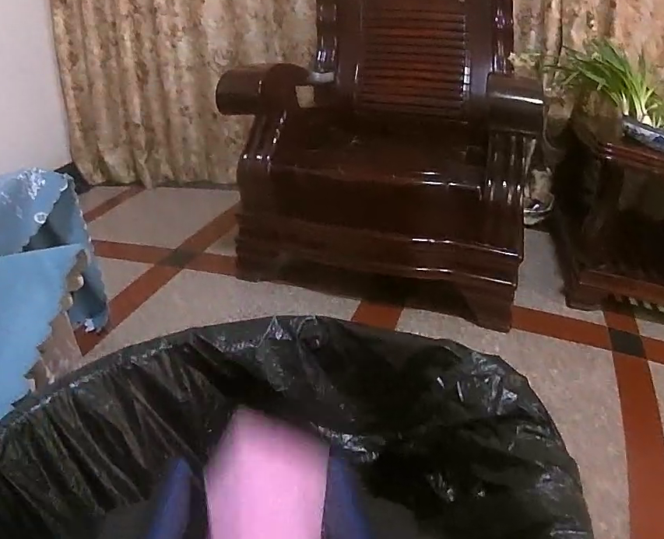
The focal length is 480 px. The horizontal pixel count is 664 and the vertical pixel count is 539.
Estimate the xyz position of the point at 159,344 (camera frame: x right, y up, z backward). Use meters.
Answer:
(-0.115, -0.049, -0.301)

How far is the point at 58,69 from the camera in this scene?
2207mm

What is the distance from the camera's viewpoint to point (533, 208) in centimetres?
174.3

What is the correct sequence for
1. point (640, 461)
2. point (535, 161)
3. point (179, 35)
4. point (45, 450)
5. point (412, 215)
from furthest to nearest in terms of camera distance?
1. point (179, 35)
2. point (535, 161)
3. point (412, 215)
4. point (640, 461)
5. point (45, 450)

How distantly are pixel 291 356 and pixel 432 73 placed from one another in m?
1.50

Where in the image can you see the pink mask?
(265,537)

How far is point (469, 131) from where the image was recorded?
1.54 meters

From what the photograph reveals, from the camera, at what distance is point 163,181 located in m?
2.33

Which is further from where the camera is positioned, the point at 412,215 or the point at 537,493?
the point at 412,215

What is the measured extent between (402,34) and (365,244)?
858 millimetres

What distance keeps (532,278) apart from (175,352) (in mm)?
1368

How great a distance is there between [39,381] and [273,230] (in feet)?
3.29

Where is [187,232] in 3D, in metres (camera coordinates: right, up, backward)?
(-0.548, 0.148, -1.773)

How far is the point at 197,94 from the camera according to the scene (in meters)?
2.10

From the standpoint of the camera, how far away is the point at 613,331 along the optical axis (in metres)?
1.19

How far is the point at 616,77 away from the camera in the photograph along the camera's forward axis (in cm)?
118.6

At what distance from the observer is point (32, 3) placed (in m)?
1.91

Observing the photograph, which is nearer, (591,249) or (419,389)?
(419,389)
